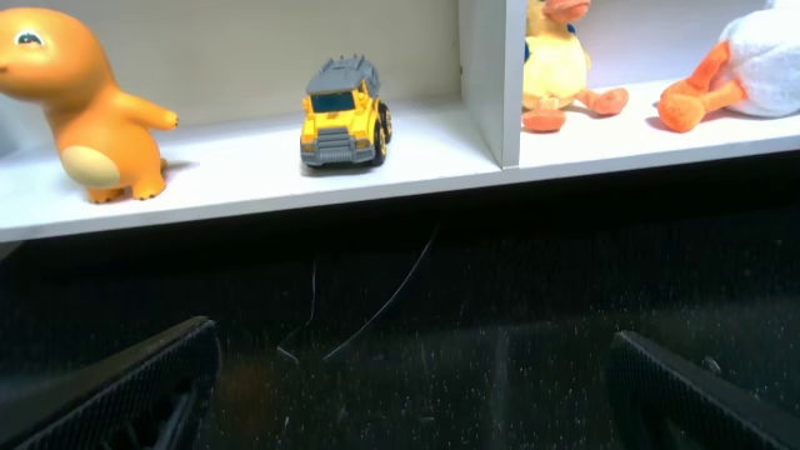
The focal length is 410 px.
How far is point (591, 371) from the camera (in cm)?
25.3
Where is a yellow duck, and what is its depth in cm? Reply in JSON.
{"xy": [558, 63], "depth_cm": 33.1}
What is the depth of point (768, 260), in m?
0.314
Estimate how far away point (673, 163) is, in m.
0.287
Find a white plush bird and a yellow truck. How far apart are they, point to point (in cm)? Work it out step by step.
White plush bird: at (756, 63), depth ≈ 28.4 cm
Yellow truck: at (344, 115), depth ≈ 31.2 cm
Difference across the image ≈ 29.6 cm
Depth difference = 31.2 − 28.4 = 2.8 cm
Distance = √(difference across the image² + depth difference²) = √(29.6² + 2.8²) = 29.7 cm
